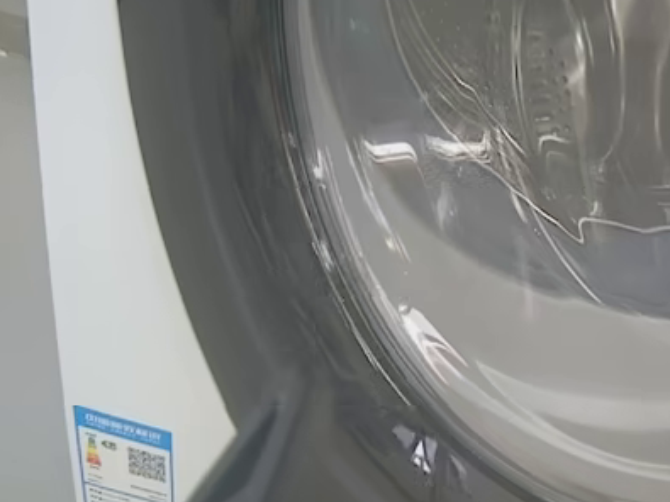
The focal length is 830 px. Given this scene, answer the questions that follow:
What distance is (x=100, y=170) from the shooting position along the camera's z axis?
489 millimetres

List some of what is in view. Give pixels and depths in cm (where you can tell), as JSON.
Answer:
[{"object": "steel drum", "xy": [635, 87]}, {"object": "blue label sticker", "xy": [124, 470], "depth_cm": 60.4}]

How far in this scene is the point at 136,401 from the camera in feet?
1.86

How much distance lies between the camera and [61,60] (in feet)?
1.52

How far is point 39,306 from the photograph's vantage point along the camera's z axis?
0.90m

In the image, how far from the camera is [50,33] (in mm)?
459

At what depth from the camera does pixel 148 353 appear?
1.781ft
